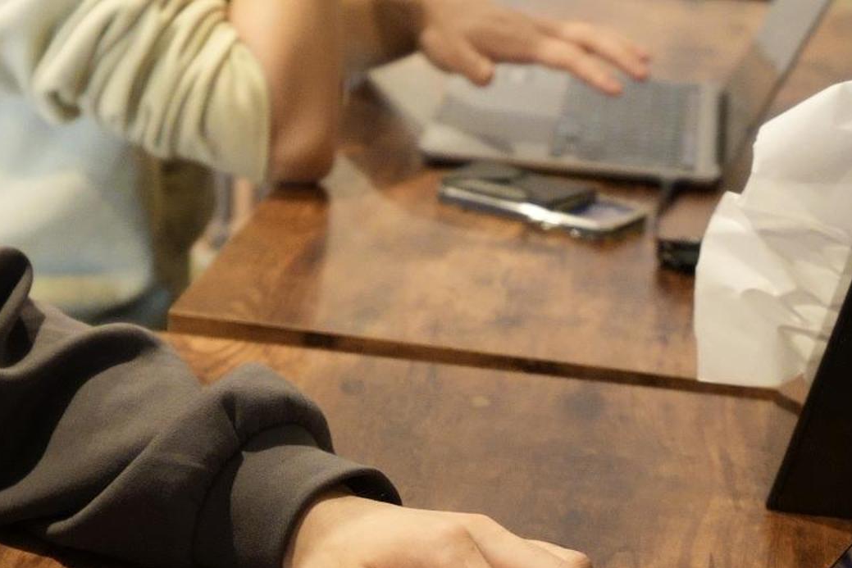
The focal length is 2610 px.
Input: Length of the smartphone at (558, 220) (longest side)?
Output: 0.6ft.
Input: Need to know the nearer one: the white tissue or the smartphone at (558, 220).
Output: The white tissue.
